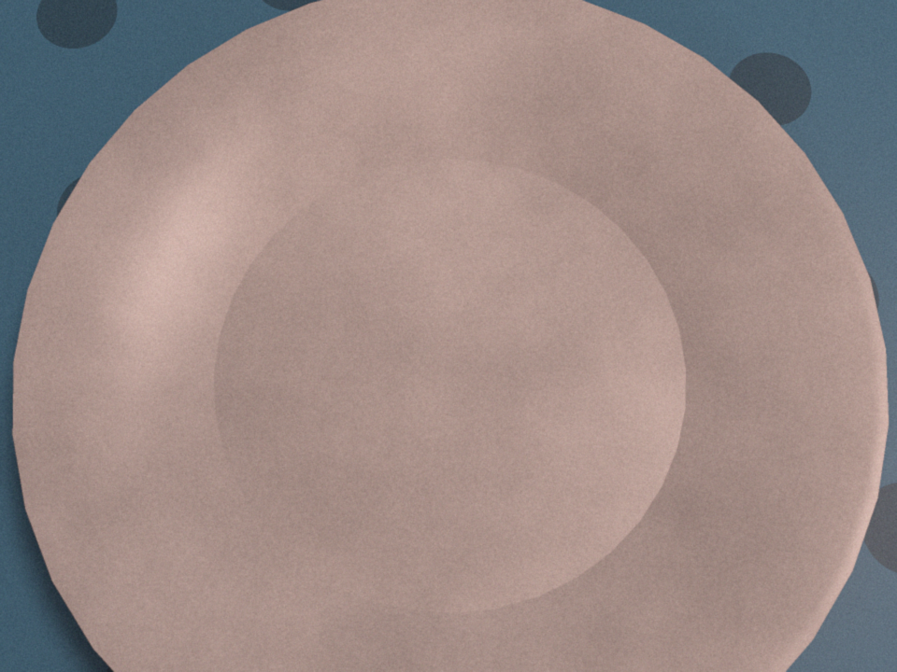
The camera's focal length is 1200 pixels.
Along the camera's viewing axis, the plate @ (450,358) is 0.264m out.
How much farther the spot at pixel (873,48) is than the spot at pixel (214,620) from the camera: 0.052m.
The segment joining the plate @ (450,358) and the spot at pixel (873,48) has a length of 0.130m.
The distance of the spot at pixel (242,490) from the spot at pixel (272,193) is about 0.068m.
The distance from the camera to the spot at pixel (242,490) comes out to 0.255m.
The depth of the spot at pixel (252,424) is 0.260m.
The distance from the camera to the spot at pixel (272,193) comes out to 0.273m.
